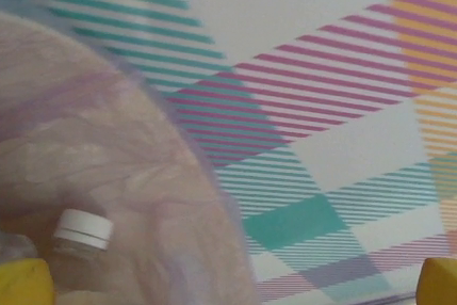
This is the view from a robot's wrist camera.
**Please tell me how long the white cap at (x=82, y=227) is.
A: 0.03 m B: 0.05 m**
A

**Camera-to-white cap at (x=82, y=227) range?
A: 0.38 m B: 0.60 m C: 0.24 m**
C

